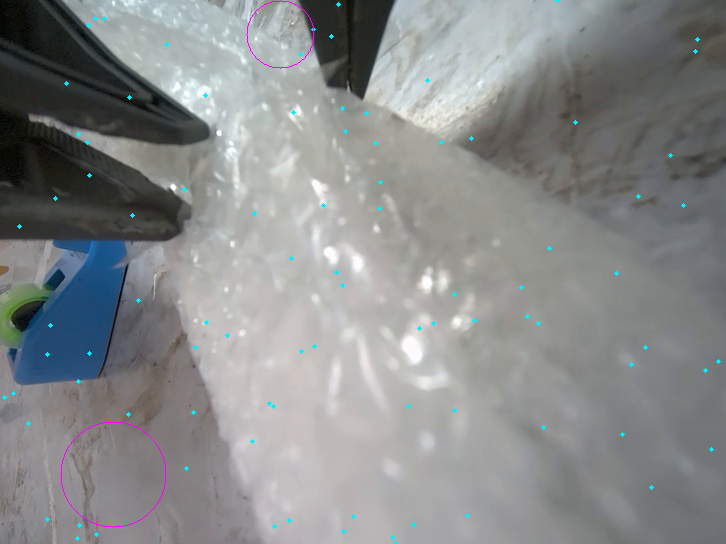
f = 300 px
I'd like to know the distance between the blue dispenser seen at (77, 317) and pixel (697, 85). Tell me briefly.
About 34.7 centimetres, straight-line.

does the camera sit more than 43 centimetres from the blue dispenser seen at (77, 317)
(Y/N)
N

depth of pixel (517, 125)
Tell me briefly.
The depth is 10.0 centimetres.

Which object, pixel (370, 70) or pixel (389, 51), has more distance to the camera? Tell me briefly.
The farther one is pixel (389, 51).

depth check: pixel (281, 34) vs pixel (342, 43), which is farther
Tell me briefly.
I think pixel (281, 34).

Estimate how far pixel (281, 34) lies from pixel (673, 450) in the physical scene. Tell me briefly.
I'd say 22.4 centimetres.

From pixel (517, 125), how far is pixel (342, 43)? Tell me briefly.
Roughly 6.4 centimetres.

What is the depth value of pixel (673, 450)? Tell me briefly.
Close to 7.7 centimetres.

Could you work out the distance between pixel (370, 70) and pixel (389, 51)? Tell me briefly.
Roughly 6.6 centimetres.

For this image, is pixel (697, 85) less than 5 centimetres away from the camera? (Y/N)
N

